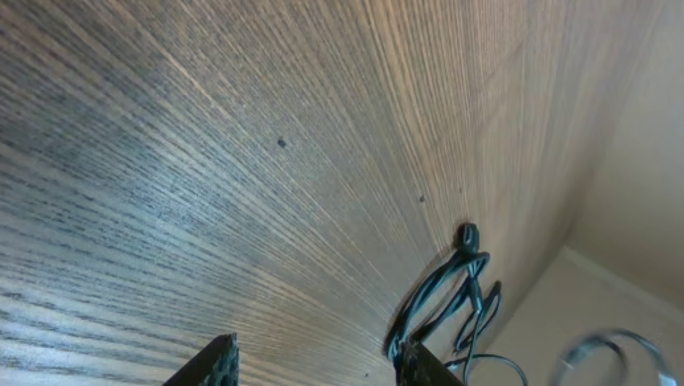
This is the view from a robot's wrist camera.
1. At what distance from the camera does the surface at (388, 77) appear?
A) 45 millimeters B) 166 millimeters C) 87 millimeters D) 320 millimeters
B
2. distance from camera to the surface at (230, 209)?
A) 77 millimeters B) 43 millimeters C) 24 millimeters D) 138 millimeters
D
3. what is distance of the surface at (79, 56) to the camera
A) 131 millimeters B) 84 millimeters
B
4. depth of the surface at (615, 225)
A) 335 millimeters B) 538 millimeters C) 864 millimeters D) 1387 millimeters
C
